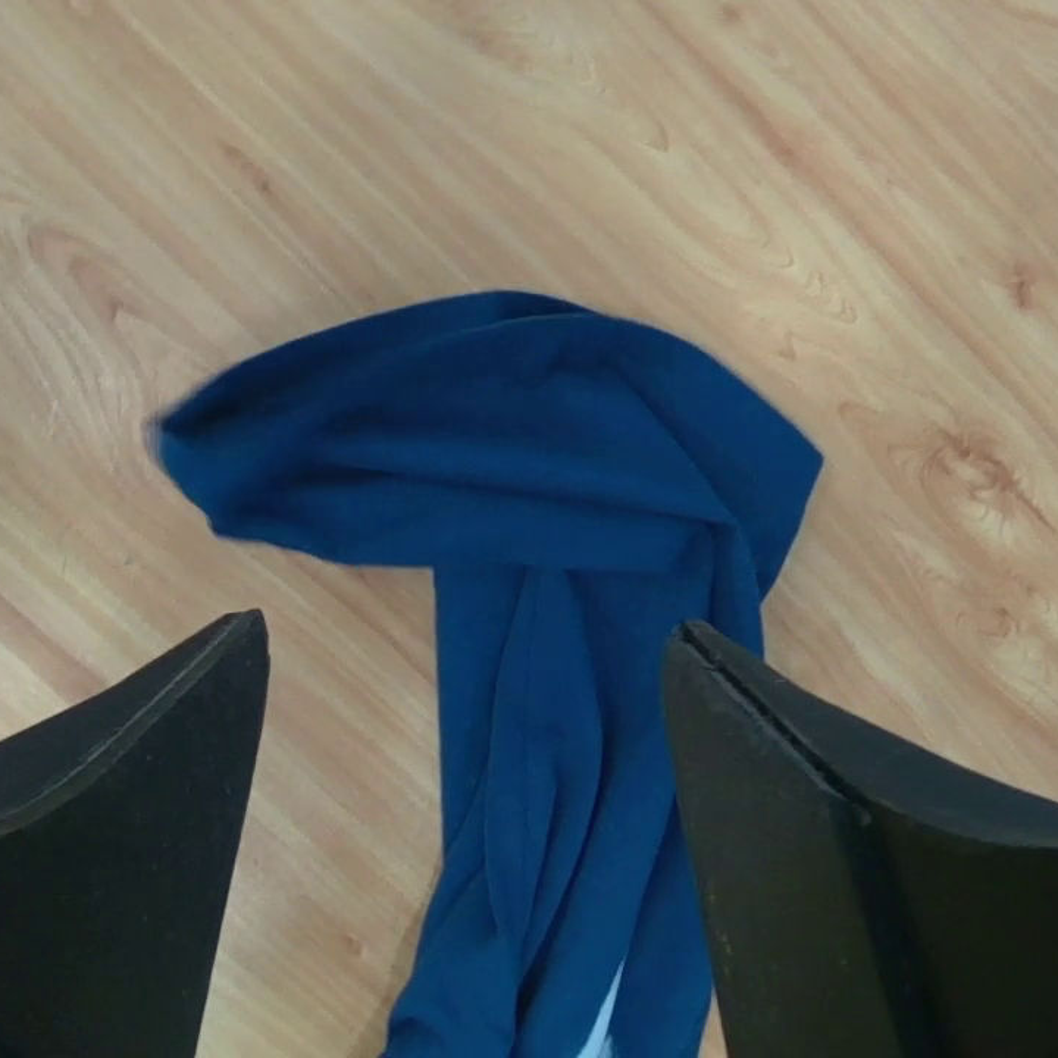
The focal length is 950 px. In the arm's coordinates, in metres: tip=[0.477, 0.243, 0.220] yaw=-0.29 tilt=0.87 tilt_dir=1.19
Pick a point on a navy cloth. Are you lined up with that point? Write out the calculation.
Navy cloth: at (498, 438)
Spot straight below the gripper: (412, 565)
Offset right in the image ≈ 0.031 m
Offset up in the image ≈ 0.045 m
Image right, in the arm's axes = (cos(yaw), sin(yaw)) = (cos(-0.29), sin(-0.29)) = (0.958, -0.286)
Image up, in the arm's axes = (-sin(yaw), cos(yaw)) = (0.286, 0.958)
Move = offset right · image right + offset up · image up = 0.031 · (0.958, -0.286) + 0.045 · (0.286, 0.958) = (0.043, 0.034) m
Target = tip + move = (0.477, 0.243) + (0.043, 0.034) = (0.520, 0.277) m
Length of the move = √(0.043² + 0.034²) = 0.055 m
Lined up (within 0.02 m)? 0.055 ≥ 0.02, so no
